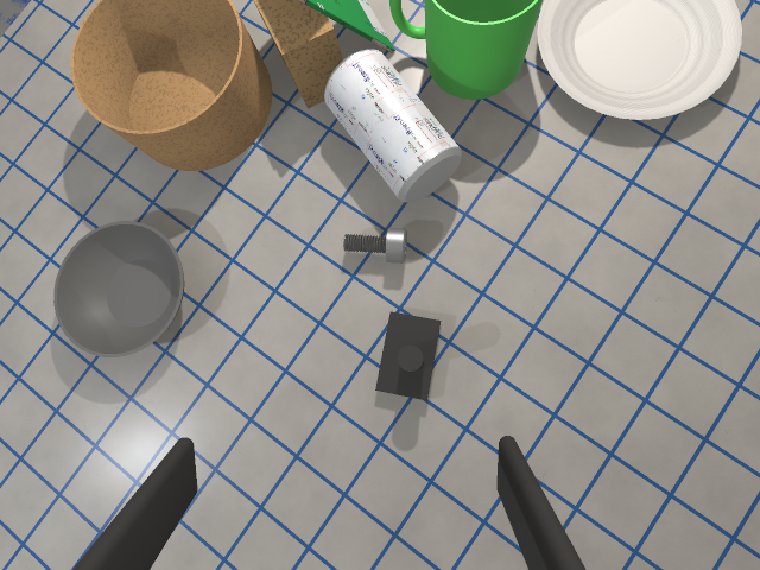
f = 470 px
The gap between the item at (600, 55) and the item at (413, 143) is 0.109 m.
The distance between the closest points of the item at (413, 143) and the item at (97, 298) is 0.183 m.
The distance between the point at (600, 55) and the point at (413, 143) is 0.211 m.
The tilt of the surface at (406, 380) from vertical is 90°.
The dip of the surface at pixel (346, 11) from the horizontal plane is 58°.
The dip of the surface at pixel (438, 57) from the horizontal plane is 89°.
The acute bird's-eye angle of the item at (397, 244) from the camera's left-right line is 5°.
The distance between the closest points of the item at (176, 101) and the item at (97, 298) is 0.064 m.
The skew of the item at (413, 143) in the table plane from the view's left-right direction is 55°.
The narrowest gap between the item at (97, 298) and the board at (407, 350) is 0.178 m.
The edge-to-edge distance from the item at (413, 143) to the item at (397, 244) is 0.023 m.
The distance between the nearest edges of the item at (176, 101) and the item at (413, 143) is 0.064 m.
